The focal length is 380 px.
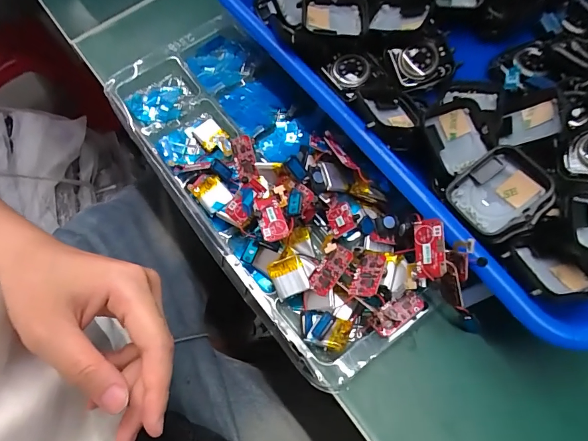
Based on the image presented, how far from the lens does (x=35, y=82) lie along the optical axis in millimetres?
1117

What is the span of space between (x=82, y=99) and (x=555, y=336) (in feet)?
4.087

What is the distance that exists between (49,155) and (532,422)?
0.853m

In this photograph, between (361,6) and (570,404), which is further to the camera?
(361,6)

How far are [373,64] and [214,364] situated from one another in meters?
0.322

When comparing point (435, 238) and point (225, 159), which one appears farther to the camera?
point (225, 159)

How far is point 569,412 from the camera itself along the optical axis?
18.8 centimetres

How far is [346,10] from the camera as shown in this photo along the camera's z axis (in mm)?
234

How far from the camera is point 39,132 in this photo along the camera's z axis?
736mm

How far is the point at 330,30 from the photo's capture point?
0.763 ft

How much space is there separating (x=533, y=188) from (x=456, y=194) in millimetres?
34

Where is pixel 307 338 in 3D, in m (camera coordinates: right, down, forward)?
(0.007, 0.062, 0.194)

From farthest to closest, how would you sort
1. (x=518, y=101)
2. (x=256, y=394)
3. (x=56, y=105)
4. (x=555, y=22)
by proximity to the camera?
(x=56, y=105) > (x=256, y=394) > (x=555, y=22) > (x=518, y=101)

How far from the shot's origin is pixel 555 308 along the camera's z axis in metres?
0.173

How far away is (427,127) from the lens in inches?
8.34

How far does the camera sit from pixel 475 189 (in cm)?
20.2

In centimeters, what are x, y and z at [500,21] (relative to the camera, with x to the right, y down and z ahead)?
(12.9, -12.4, 25.3)

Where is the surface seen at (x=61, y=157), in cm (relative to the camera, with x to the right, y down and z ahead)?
(-47.7, -12.7, 75.8)

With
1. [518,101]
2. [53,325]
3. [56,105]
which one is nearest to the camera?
[53,325]

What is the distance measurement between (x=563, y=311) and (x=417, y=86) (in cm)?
14.5

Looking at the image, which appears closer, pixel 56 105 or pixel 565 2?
pixel 565 2

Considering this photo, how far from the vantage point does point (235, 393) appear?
37.9 cm

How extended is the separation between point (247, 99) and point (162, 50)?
8.0 cm
